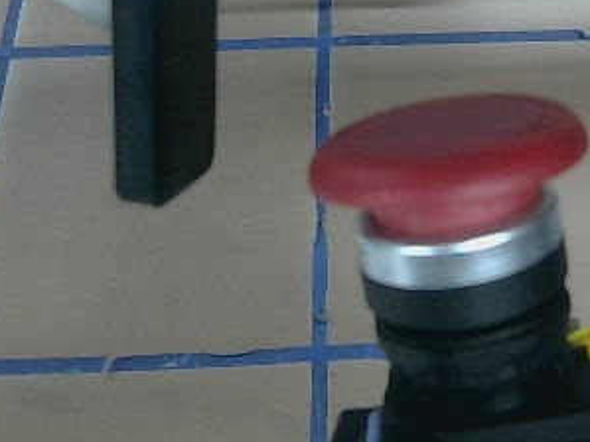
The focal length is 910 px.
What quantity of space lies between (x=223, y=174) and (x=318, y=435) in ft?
0.622

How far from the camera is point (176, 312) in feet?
2.005

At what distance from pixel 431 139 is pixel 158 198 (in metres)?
0.043

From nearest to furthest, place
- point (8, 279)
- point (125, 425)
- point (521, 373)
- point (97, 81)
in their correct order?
point (521, 373) → point (125, 425) → point (8, 279) → point (97, 81)

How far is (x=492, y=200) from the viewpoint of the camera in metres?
0.110

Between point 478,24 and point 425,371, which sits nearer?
point 425,371

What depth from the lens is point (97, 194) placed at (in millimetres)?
652

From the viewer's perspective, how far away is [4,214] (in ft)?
2.145

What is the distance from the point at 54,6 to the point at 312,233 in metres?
0.279

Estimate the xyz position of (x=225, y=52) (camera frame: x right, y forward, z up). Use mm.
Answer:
(-51, 687, 126)

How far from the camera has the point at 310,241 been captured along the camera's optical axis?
61.9 centimetres

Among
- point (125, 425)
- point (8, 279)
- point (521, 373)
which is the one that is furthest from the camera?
point (8, 279)

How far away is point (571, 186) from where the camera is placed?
612 mm

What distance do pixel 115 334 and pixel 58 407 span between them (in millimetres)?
53

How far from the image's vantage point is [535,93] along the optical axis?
2.112ft

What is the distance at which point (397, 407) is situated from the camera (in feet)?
0.431

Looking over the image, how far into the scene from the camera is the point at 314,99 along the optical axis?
2.172 feet

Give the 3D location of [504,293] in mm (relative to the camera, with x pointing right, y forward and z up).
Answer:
(27, 116, -9)

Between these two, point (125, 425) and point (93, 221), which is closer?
point (125, 425)

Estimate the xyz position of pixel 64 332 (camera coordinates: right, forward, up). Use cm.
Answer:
(-14.4, 61.5, -6.9)

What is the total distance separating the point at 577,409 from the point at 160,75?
7.3 centimetres

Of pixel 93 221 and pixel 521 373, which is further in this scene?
pixel 93 221

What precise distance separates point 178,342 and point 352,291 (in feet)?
0.372
